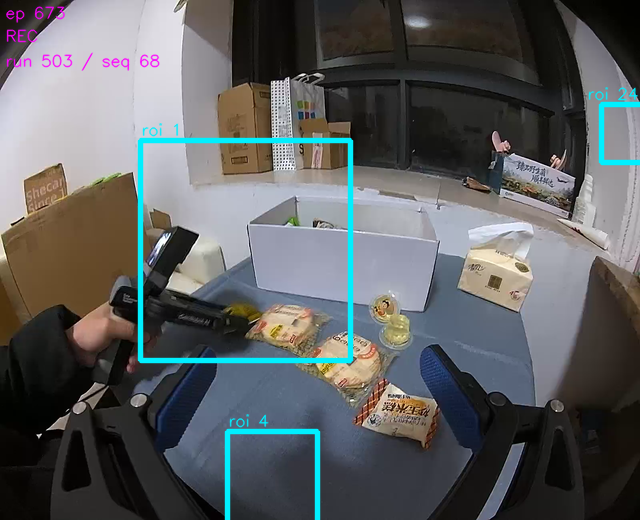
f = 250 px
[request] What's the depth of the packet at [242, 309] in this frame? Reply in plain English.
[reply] As far as I can tell, the packet at [242, 309] is 34.2 centimetres from the camera.
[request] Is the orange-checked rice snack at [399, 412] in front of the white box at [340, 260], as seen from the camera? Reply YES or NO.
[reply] YES
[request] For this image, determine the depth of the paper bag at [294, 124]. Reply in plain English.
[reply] Measured from the camera, the paper bag at [294, 124] is 83.1 centimetres away.
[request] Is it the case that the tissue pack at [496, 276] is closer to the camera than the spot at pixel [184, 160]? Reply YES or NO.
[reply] YES
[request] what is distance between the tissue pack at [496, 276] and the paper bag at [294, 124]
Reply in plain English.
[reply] The estimated distance from the paper bag at [294, 124] to the tissue pack at [496, 276] is 86.8 centimetres.
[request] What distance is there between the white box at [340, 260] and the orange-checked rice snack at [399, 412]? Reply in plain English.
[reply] The white box at [340, 260] and the orange-checked rice snack at [399, 412] are 21.9 centimetres apart.
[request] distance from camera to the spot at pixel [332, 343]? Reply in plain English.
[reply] From the lens, the spot at pixel [332, 343] is about 28.6 centimetres away.
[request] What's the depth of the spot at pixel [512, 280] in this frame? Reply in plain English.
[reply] The range from the camera to the spot at pixel [512, 280] is 31.6 centimetres.
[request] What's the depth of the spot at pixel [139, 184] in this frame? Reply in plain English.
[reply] Measured from the camera, the spot at pixel [139, 184] is 110.1 centimetres away.
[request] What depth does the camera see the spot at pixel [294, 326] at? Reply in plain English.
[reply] The depth of the spot at pixel [294, 326] is 31.7 centimetres.
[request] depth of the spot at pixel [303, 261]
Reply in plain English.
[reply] The distance from the camera to the spot at pixel [303, 261] is 37.1 centimetres.
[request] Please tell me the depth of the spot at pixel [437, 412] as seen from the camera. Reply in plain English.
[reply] The image puts the spot at pixel [437, 412] at a depth of 19.8 centimetres.
